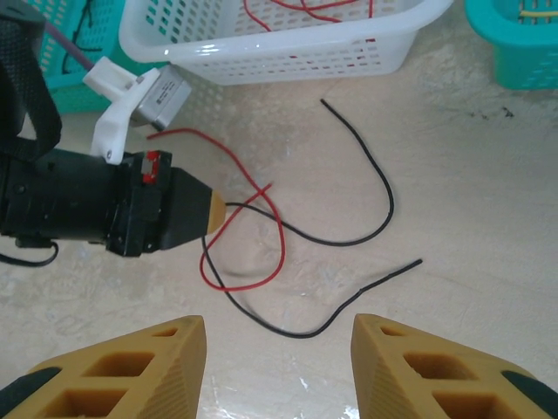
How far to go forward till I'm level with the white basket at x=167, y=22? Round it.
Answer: 30 cm
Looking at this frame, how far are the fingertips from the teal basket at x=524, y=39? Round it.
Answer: 19 cm
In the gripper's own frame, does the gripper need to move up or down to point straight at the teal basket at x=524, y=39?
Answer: up
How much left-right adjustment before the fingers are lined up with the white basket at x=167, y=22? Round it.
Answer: left: 11 cm
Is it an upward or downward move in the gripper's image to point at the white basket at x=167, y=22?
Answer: up
